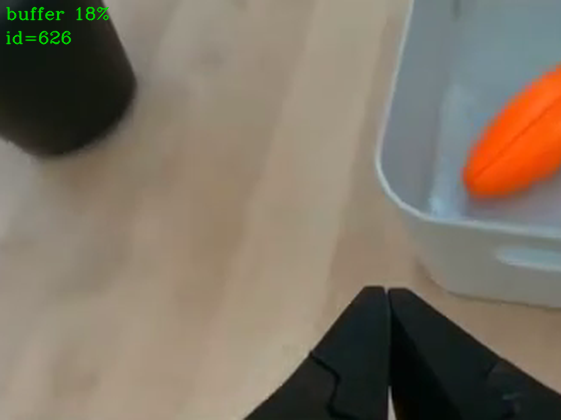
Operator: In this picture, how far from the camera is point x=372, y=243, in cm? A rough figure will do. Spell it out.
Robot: Twenty-five centimetres.
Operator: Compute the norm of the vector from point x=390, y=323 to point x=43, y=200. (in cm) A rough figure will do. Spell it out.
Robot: Twenty-eight centimetres.
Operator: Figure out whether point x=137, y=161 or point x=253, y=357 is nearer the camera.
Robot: Point x=253, y=357.
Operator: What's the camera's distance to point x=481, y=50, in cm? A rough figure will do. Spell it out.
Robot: Twenty-eight centimetres.
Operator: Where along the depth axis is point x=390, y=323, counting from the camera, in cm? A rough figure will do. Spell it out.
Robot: Nine centimetres.
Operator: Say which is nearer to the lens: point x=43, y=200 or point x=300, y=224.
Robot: Point x=300, y=224.
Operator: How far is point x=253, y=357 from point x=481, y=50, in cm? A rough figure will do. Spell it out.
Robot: Nineteen centimetres.
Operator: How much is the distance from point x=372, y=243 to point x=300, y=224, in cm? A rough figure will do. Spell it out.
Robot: Four centimetres.
